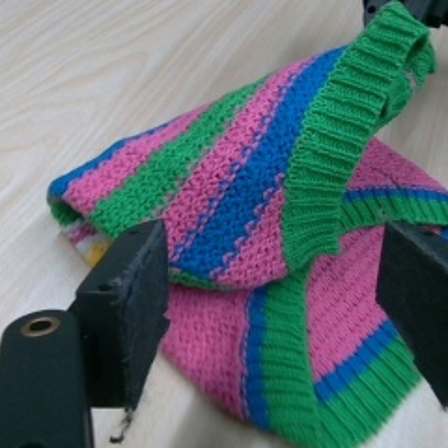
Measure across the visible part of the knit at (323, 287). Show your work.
Physical size ≈ 12.8 cm
Opposite edges: (226, 95), (388, 415)
Apparent size = sqrt((388 - 226)^2 + (415 - 95)^2) = 359 px
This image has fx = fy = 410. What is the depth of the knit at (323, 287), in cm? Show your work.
Distance = focal length * physical size / apparent size = 410 * 12.8 / 359 = 14.6 cm
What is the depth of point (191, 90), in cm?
23.9
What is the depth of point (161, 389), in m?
0.134
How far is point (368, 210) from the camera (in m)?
0.195
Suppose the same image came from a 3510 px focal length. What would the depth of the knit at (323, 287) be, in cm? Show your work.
Distance = focal length * physical size / apparent size = 3510 * 12.8 / 359 = 125.1 cm
